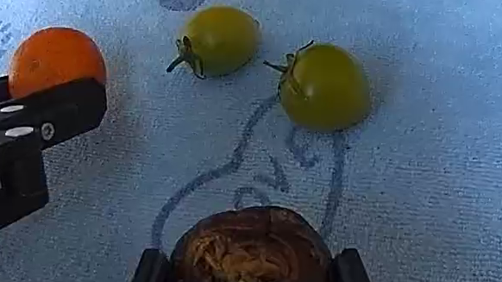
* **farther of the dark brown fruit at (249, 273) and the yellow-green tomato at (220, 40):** yellow-green tomato
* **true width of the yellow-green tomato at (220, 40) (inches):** 1.2
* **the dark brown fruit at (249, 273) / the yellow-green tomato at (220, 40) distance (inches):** 4.5
